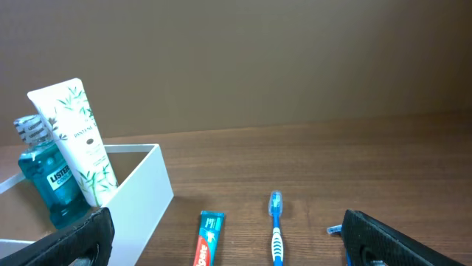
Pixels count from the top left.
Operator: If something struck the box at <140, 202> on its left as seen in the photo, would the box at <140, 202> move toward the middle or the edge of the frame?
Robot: the middle
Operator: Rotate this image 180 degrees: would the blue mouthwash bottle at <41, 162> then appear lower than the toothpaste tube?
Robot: yes
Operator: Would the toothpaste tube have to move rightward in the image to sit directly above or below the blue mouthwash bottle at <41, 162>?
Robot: no
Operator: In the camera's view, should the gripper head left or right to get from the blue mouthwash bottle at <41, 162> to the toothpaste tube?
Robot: right
